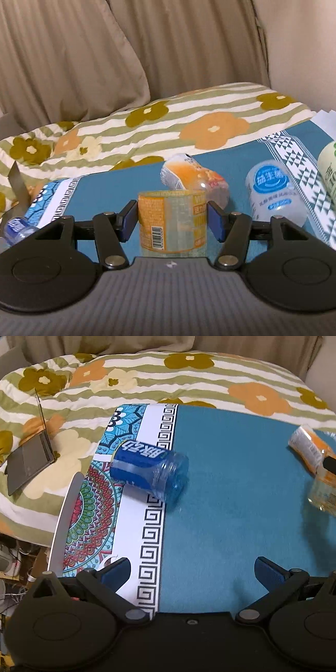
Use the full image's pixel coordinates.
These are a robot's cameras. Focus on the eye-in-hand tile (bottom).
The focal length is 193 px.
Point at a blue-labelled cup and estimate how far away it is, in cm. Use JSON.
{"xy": [148, 469], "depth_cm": 20.9}
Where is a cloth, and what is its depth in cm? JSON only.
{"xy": [235, 491], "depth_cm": 27.5}
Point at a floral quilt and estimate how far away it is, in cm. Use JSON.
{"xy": [170, 375], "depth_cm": 73.4}
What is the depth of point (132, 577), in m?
0.214
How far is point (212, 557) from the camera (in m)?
0.234
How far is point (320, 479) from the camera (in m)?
0.206
